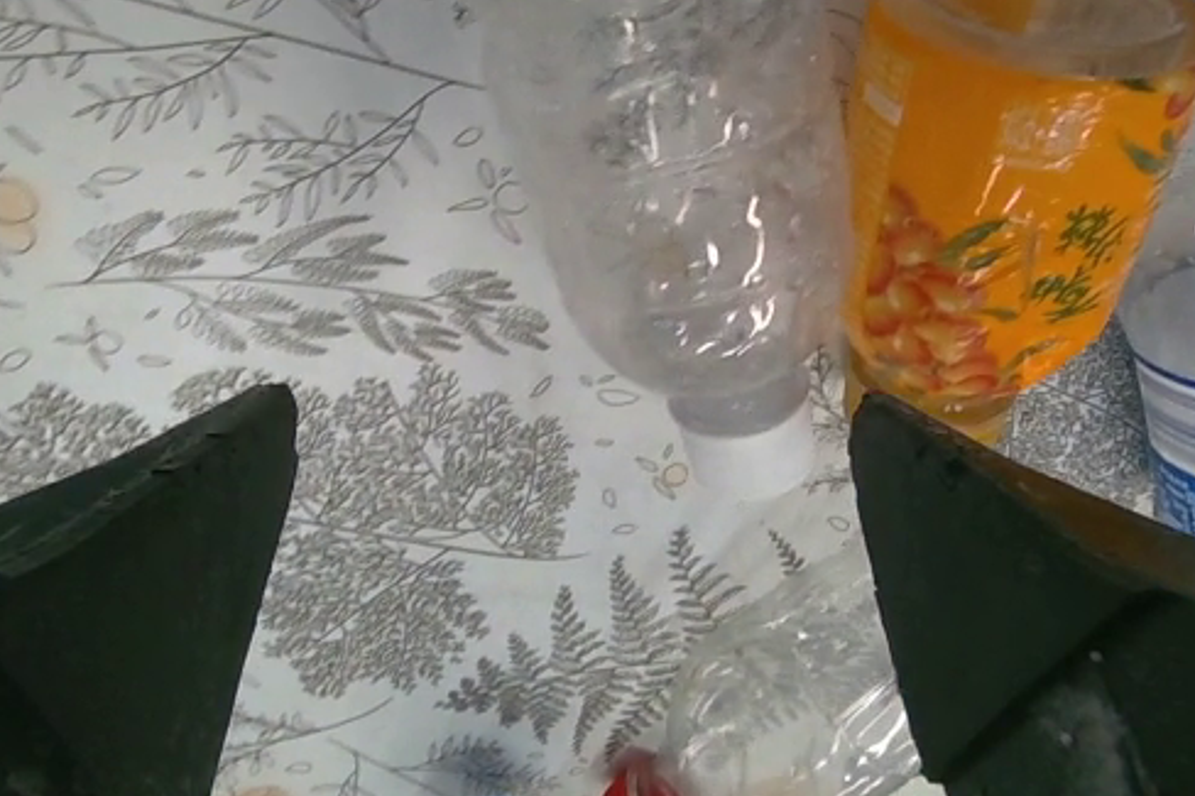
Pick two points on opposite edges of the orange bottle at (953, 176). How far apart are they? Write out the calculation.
Actual size ≈ 5.6 cm
Endpoints: (851, 151), (1144, 223)
Size in pixels = √((1144 − 851)² + (223 − 151)²) = 302 px
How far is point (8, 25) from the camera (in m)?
0.185
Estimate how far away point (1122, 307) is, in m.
0.263
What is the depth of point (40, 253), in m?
0.203
